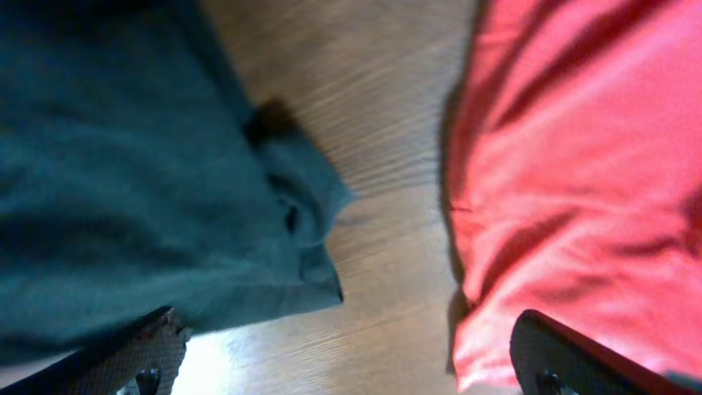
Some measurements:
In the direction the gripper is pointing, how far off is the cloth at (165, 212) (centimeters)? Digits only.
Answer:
8.6
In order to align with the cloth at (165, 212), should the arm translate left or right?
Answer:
left
